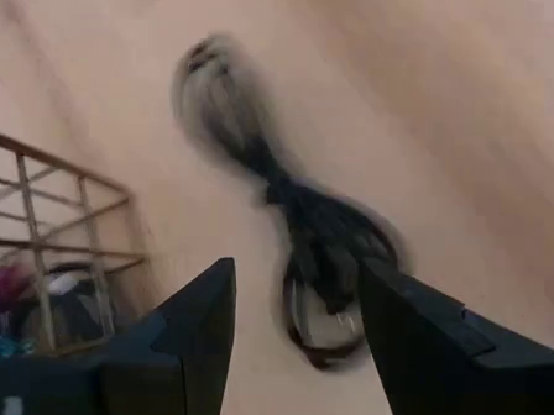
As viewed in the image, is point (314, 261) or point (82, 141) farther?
point (82, 141)

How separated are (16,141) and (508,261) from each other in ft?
0.743

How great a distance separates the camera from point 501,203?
0.433ft

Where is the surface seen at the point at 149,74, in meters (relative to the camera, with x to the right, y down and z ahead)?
(-0.059, -0.062, 0.183)

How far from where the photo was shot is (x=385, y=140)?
5.73 inches

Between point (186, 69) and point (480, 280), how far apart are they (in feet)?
0.470

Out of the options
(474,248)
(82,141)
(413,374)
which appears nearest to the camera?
(413,374)

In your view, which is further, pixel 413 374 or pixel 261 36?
pixel 261 36

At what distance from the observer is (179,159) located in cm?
17.3

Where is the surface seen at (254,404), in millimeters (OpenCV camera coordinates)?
(-9, 75, 152)

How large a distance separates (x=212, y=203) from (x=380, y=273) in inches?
3.47

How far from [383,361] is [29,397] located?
0.077m

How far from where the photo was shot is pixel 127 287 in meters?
0.175

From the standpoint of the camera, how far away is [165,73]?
18.0 centimetres

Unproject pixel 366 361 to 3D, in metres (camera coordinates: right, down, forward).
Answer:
(0.031, 0.053, 0.141)

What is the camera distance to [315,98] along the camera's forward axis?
0.156 metres

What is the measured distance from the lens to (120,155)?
0.602ft

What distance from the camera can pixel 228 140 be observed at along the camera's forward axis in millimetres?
164

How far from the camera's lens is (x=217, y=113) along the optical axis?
0.168m

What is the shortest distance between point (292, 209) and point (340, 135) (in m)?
0.033

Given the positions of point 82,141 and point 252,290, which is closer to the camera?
point 252,290

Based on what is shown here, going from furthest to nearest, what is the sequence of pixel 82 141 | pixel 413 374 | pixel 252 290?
pixel 82 141
pixel 252 290
pixel 413 374

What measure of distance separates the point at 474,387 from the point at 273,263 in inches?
3.87
